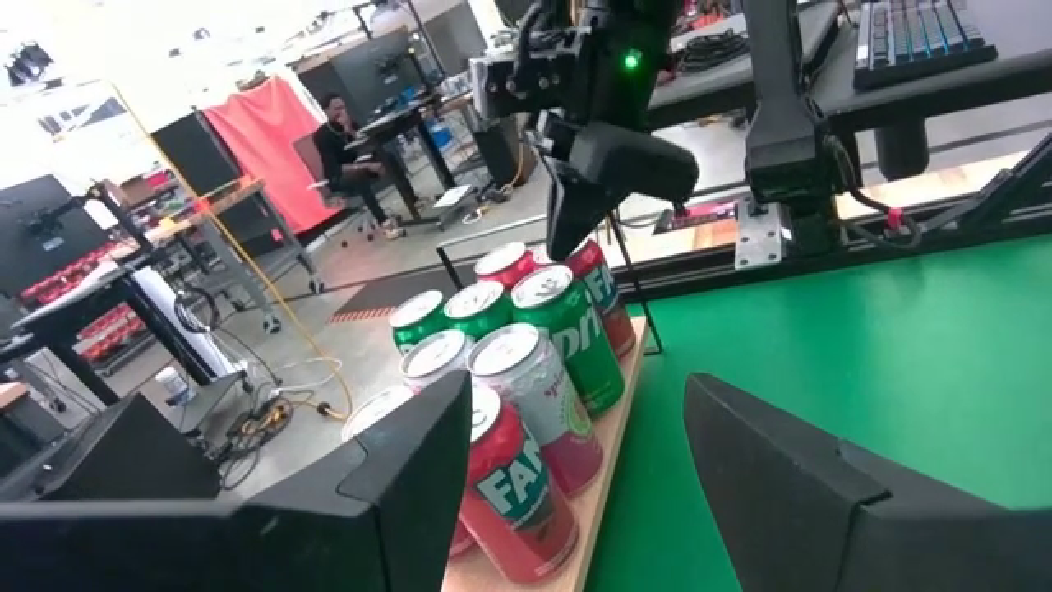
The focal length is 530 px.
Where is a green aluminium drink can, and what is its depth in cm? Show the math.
Location: (549, 295)
Endpoints: (527, 275), (621, 394)
Span in pixels = sqrt((621 - 527)^2 + (394 - 275)^2) = 152 px
Actual span ≈ 12.5 cm
Depth = focal length * actual span / span in pixels = 530 * 12.5 / 152 = 43.6 cm
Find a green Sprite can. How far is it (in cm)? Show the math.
Location: (418, 319)
Endpoints: (393, 335), (443, 303)
Span in pixels = sqrt((443 - 393)^2 + (335 - 303)^2) = 59 px
Actual span ≈ 5.3 cm
Depth = focal length * actual span / span in pixels = 530 * 5.3 / 59 = 47.6 cm
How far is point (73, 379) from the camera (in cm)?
284.5
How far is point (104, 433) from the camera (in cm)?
195.6
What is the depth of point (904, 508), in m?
0.056
